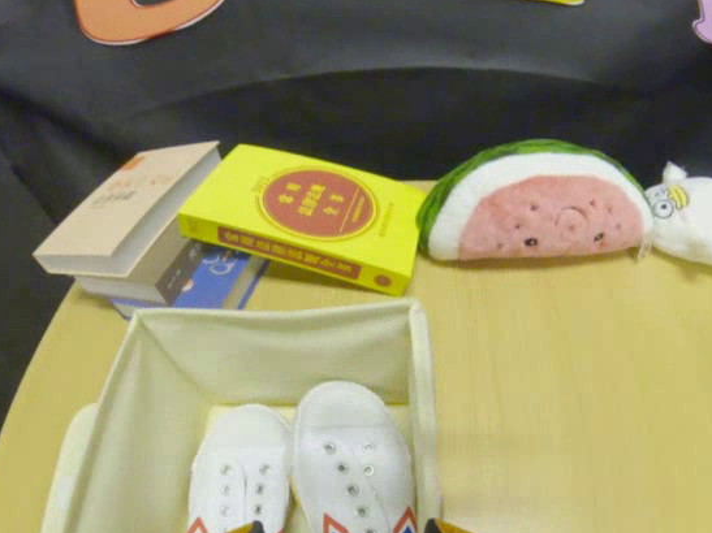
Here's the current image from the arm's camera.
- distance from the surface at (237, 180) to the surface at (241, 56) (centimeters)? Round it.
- 29 cm
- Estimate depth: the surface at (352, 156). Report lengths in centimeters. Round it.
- I'd say 69 cm.
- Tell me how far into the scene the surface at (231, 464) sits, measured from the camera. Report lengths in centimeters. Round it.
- Somewhere near 26 cm.
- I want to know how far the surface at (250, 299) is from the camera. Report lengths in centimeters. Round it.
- Estimated at 47 cm.
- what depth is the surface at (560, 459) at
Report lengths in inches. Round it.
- About 11 in from the camera.
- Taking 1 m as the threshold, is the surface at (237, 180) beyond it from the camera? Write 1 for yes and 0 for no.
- 0
